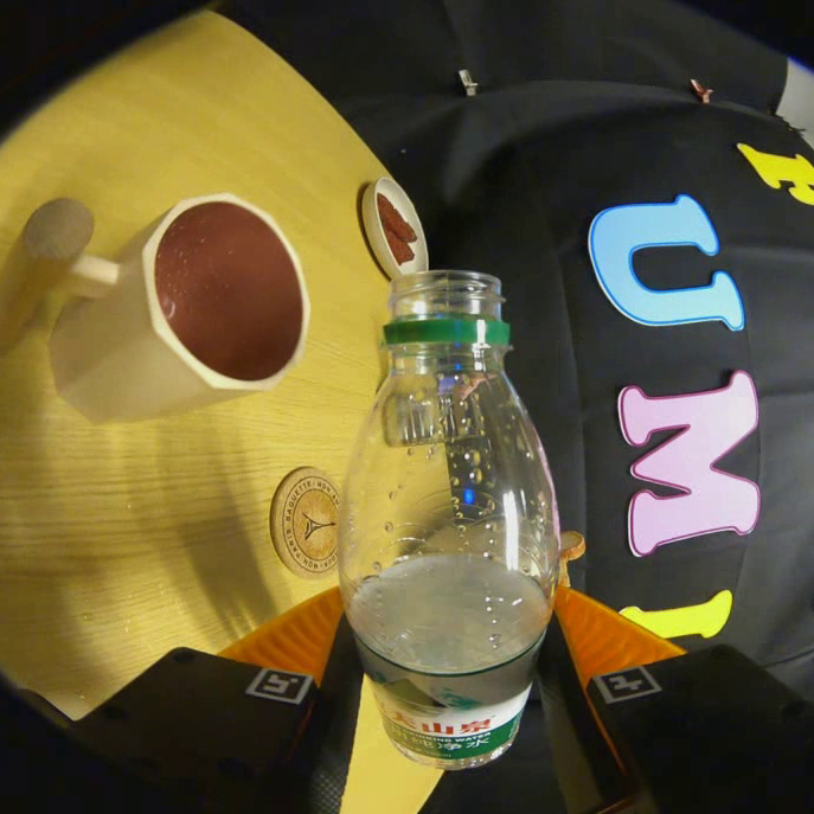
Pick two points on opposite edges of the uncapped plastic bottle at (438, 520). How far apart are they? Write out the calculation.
Physical span: about 5.7 cm
Edges: (338, 529), (557, 510)
Apparent span = sqrt((557 - 338)^2 + (529 - 510)^2) = 220 px
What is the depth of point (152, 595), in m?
0.127
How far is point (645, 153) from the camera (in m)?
0.581
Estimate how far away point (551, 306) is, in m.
0.642
